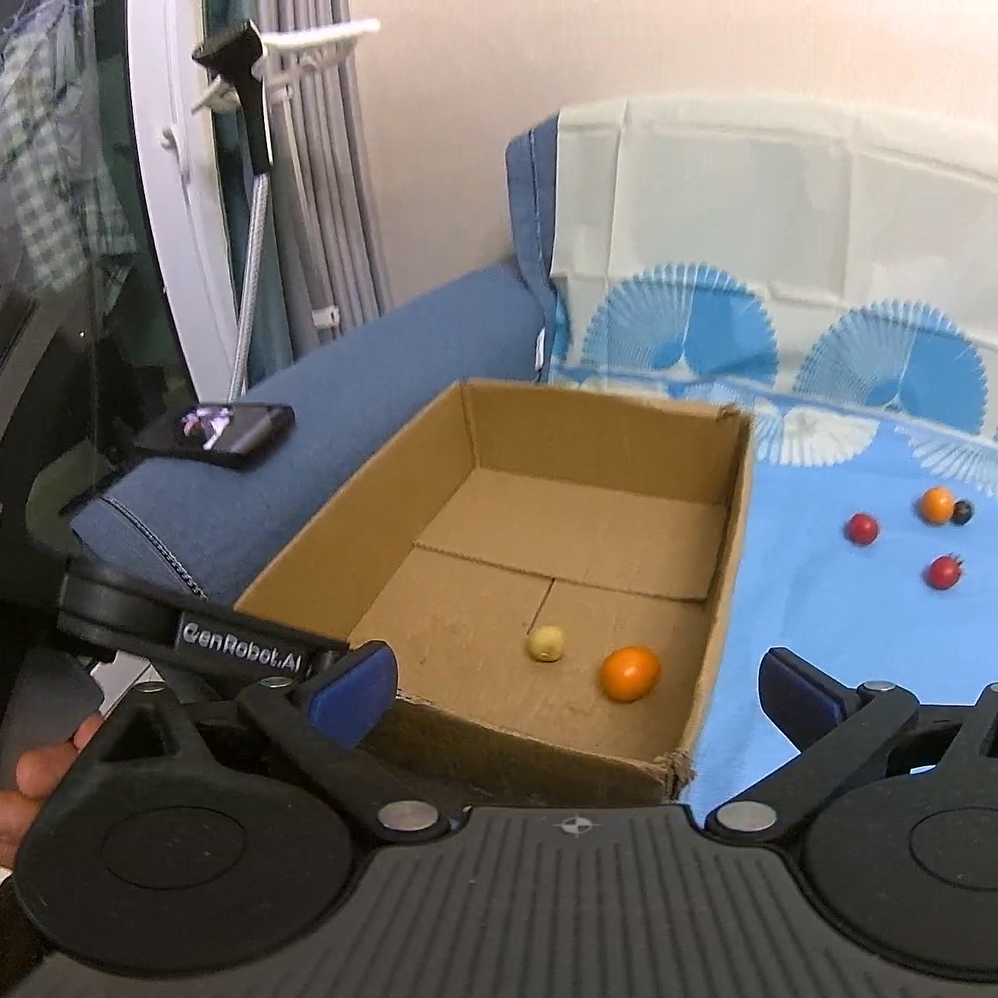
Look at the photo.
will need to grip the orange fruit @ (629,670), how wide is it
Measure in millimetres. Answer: 43
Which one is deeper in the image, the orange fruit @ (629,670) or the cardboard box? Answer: cardboard box
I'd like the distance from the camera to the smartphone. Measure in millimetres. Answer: 406
